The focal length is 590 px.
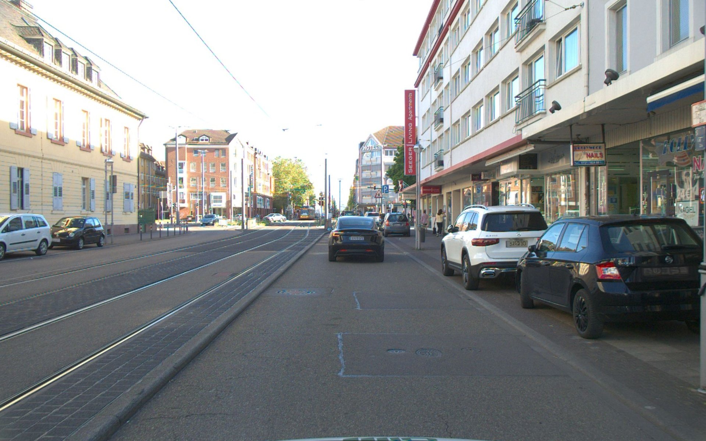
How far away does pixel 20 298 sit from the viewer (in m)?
10.4

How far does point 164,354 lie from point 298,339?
67.9 inches

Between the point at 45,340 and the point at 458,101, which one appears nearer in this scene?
the point at 45,340

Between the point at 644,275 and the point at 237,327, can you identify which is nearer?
the point at 644,275

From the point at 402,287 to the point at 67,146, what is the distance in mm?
29169

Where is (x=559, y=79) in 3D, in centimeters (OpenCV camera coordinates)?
(622, -406, 1840)

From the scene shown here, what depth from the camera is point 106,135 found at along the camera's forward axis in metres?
41.3

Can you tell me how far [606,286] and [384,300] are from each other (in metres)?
4.47

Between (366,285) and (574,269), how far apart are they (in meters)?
6.11

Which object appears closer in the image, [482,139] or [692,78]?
[692,78]

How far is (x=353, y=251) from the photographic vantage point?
18.6m

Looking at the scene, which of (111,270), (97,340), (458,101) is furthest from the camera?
(458,101)

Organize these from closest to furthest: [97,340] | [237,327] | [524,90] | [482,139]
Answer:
[97,340]
[237,327]
[524,90]
[482,139]

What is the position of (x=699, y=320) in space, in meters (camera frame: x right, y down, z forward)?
(4.33, 1.26, 7.55)

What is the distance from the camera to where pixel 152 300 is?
9.84 metres

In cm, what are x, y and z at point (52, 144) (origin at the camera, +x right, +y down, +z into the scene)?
(-1707, -382, 3306)

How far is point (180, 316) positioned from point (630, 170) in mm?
12477

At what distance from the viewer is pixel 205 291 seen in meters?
11.1

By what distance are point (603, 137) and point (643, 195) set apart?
163cm

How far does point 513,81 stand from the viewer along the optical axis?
24752 mm

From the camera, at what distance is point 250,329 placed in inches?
308

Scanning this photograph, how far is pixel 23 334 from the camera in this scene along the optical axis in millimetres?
7228

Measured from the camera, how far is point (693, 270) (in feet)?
22.5
